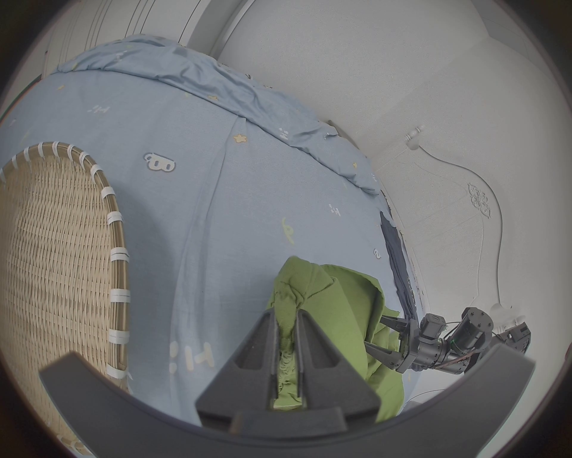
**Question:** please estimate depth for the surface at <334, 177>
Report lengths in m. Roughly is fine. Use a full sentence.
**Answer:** The surface at <334, 177> lies at roughly 0.55 m from the camera.

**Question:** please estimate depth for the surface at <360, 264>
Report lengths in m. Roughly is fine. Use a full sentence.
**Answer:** The surface at <360, 264> lies at roughly 0.38 m from the camera.

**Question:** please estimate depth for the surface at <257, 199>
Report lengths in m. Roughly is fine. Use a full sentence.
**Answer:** The surface at <257, 199> lies at roughly 0.27 m from the camera.

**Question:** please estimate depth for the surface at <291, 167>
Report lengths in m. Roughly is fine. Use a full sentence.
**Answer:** The surface at <291, 167> lies at roughly 0.39 m from the camera.

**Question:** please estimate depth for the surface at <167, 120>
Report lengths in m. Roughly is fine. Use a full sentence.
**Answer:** The surface at <167, 120> lies at roughly 0.21 m from the camera.

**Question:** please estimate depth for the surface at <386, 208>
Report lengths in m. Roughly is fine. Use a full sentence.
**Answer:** The surface at <386, 208> lies at roughly 0.87 m from the camera.

